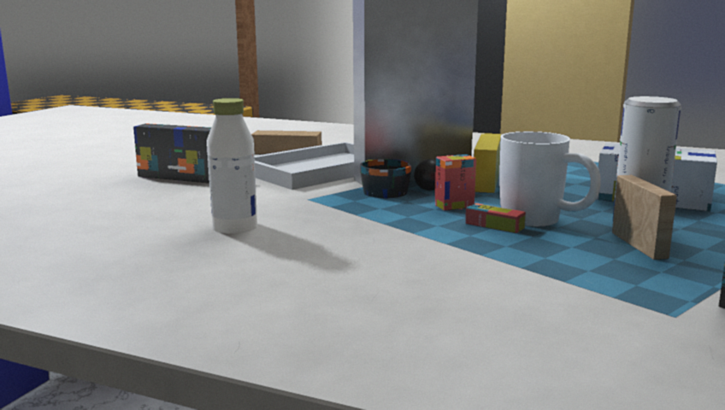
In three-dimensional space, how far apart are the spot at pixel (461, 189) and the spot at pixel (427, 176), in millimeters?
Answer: 74 mm
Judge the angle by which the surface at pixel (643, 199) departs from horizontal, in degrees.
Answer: 90 deg
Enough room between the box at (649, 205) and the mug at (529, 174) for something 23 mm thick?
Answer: no
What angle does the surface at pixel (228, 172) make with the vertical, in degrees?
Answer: 0 deg
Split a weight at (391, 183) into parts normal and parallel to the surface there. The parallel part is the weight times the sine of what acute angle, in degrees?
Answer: 83 deg
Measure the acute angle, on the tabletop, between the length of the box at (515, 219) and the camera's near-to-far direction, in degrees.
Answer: 55 deg
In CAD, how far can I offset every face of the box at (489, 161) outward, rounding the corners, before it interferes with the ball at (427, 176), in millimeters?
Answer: 33 mm
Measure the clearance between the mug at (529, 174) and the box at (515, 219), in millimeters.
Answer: 8 mm
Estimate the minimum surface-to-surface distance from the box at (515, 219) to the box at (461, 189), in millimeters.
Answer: 41 mm
